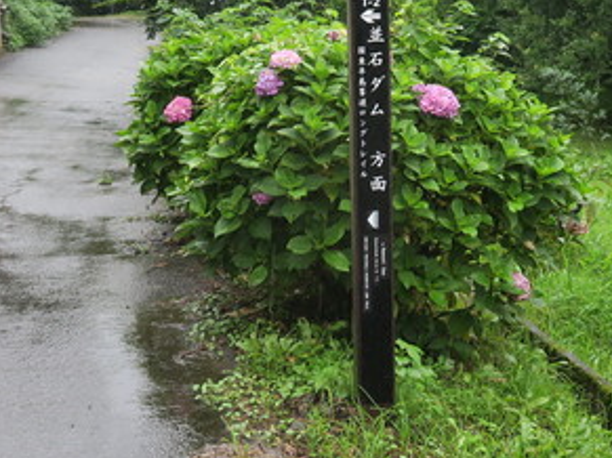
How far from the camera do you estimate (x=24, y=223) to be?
8831 mm

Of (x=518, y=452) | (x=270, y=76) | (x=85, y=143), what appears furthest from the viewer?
(x=85, y=143)

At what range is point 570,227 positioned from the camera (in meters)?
5.84

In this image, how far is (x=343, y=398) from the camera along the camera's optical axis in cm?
465

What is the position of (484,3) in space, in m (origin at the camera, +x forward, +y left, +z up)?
(21.45, -3.46, 4.37)

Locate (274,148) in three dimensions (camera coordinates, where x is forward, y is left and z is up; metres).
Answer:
(5.01, 0.14, 0.36)

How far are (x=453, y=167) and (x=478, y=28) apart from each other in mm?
18163

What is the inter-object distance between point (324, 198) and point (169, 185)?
2735 millimetres

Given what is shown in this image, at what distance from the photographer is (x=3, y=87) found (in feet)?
70.0

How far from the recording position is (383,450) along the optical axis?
425cm

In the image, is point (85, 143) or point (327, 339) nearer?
point (327, 339)

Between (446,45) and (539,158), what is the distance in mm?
850

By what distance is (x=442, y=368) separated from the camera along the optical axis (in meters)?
5.15

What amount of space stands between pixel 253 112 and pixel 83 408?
155 centimetres

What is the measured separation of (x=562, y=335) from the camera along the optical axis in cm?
590

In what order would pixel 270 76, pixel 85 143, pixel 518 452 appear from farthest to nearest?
pixel 85 143, pixel 270 76, pixel 518 452

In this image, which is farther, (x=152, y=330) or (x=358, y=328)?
(x=152, y=330)

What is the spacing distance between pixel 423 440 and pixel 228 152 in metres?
1.63

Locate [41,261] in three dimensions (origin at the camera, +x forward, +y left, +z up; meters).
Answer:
(7.56, 1.76, -0.21)

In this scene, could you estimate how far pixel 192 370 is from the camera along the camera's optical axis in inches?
209

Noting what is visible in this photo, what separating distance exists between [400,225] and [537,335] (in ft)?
4.45

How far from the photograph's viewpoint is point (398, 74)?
5174 millimetres

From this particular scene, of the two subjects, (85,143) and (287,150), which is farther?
(85,143)
